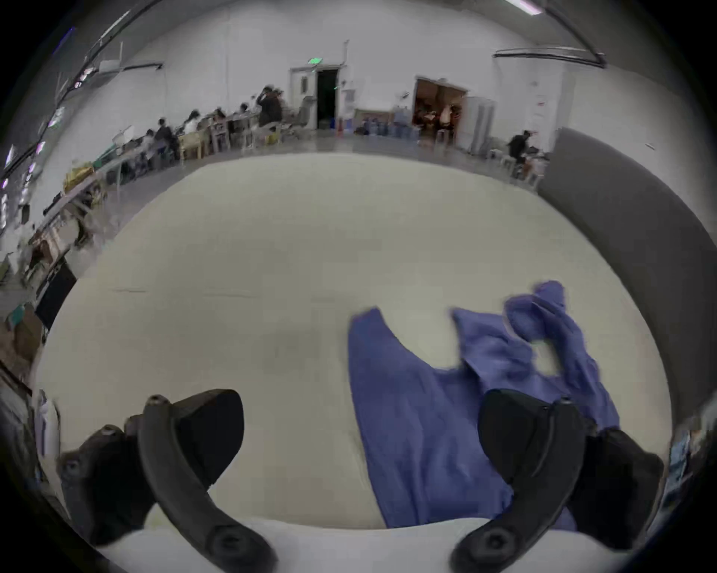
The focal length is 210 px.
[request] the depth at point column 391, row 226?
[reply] 0.423 meters
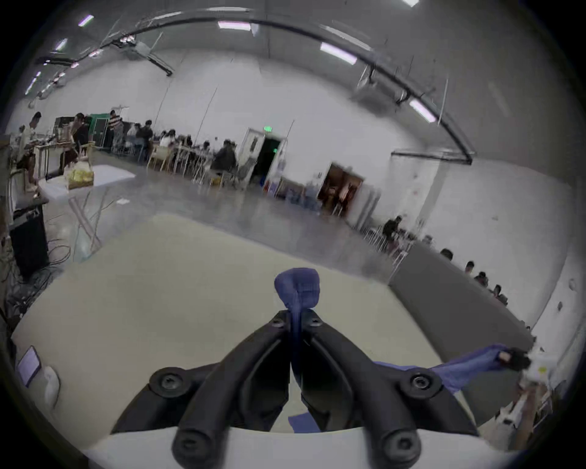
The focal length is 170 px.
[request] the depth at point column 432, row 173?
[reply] 5.834 meters
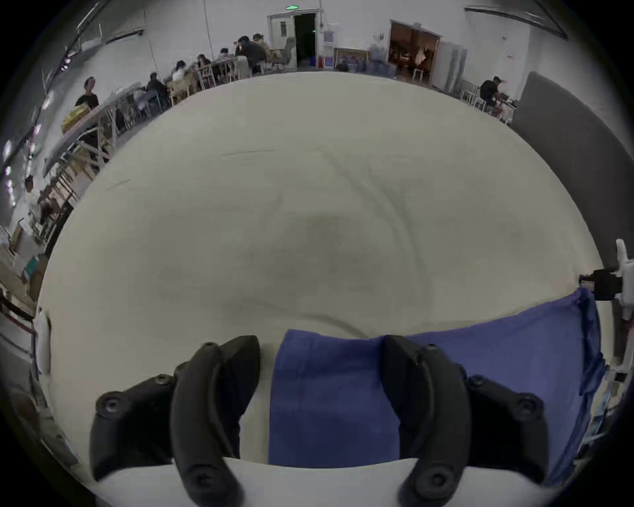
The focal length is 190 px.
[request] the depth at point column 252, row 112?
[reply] 0.279 meters
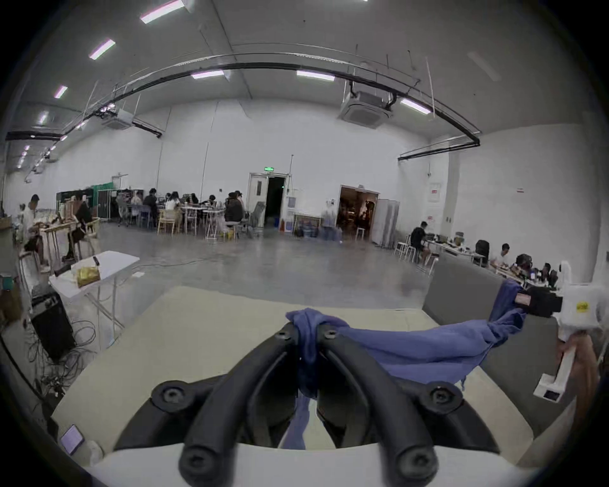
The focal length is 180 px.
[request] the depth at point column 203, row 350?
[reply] 0.653 meters
